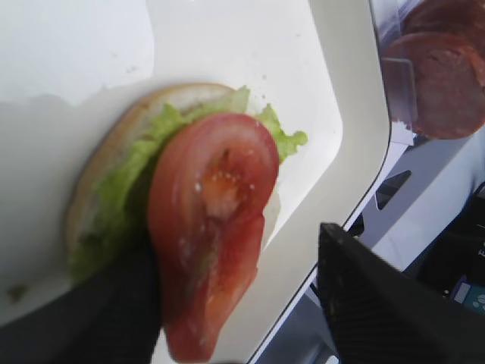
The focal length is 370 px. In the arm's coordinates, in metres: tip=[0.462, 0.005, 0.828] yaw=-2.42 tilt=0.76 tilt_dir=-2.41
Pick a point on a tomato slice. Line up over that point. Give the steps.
Tomato slice: pixel (213, 228)
Spot straight below the gripper: (237, 245)
Offset right in the image ~ -0.012 m
Offset up in the image ~ 0.012 m
Image right, in the arm's axes = (cos(yaw), sin(yaw)) = (cos(-2.42), sin(-2.42)) = (-0.751, -0.661)
Image up, in the arm's axes = (-sin(yaw), cos(yaw)) = (0.661, -0.751)
Move = offset right * image right + offset up * image up = -0.012 * (-0.751, -0.661) + 0.012 * (0.661, -0.751) = (0.017, -0.001) m
Goal = tip + move = (0.462, 0.005) + (0.017, -0.001) = (0.479, 0.004) m
Distance to move = sqrt(0.017**2 + (-0.001)**2) = 0.017 m
Lined up before the move (within 0.02 m)? 0.017 < 0.02, so yes
